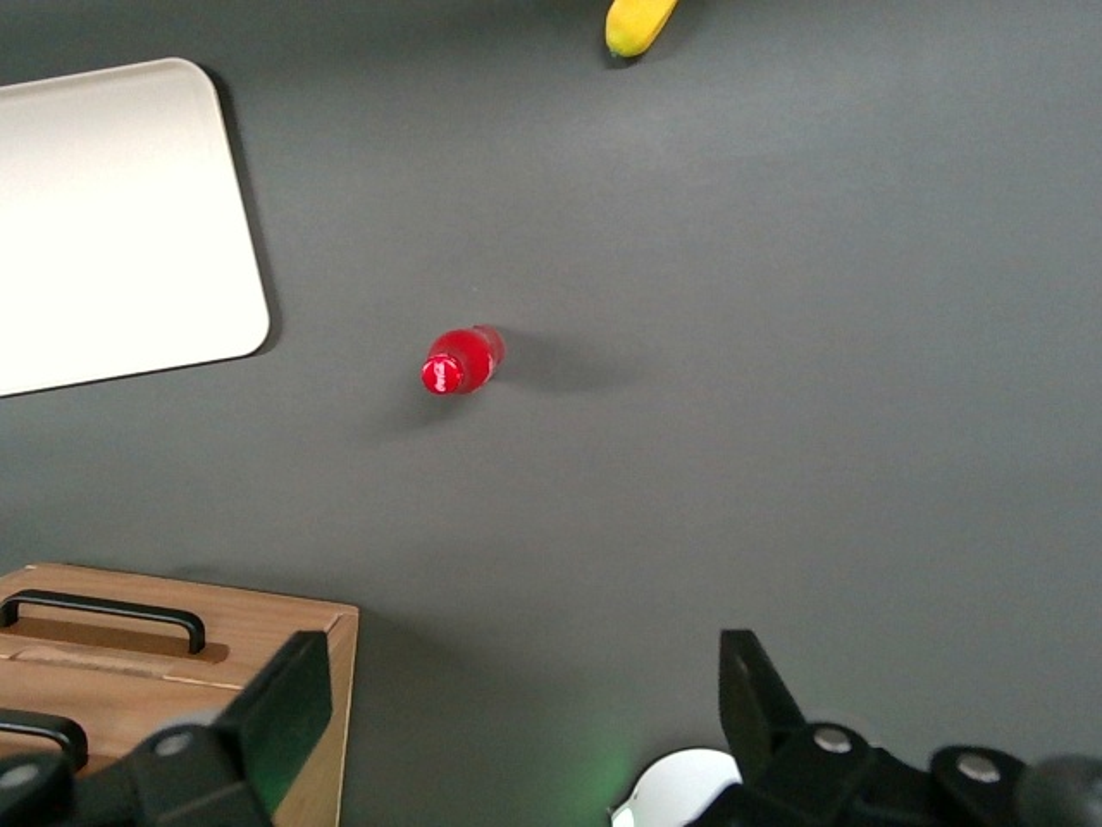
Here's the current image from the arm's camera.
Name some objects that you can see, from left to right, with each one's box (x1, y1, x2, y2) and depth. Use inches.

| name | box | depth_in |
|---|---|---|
| white tray | [0, 59, 269, 396] | 24.1 |
| wooden drawer box | [0, 565, 358, 827] | 20.1 |
| red bottle | [422, 326, 505, 395] | 18.9 |

